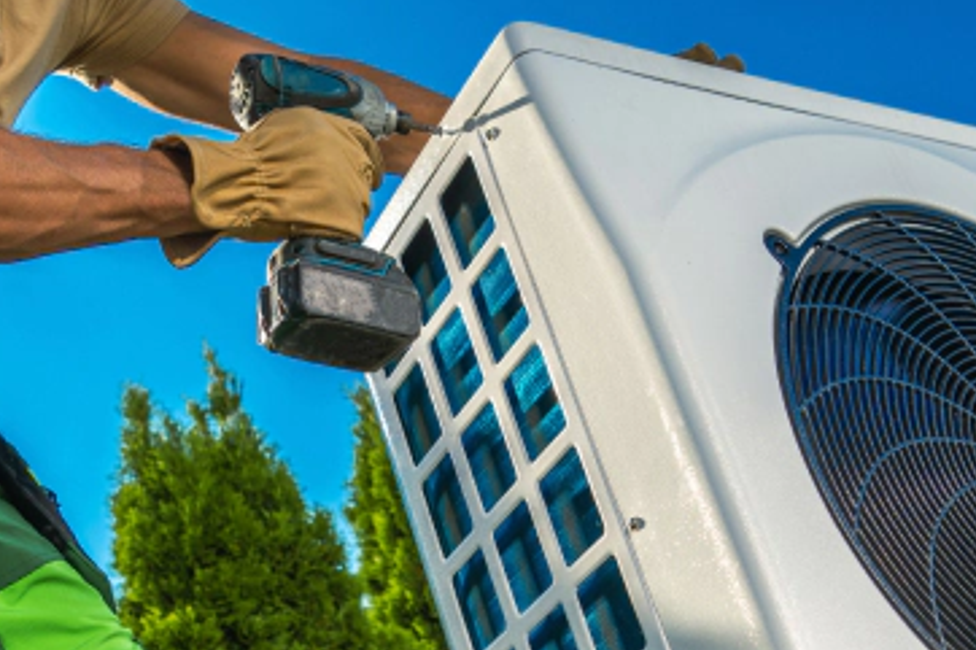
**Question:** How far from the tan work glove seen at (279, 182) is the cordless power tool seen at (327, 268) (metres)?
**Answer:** 0.074 metres

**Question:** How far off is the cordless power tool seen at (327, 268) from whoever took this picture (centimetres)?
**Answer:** 146.3 centimetres

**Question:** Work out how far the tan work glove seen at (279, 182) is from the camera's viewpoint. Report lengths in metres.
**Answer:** 1.467 metres

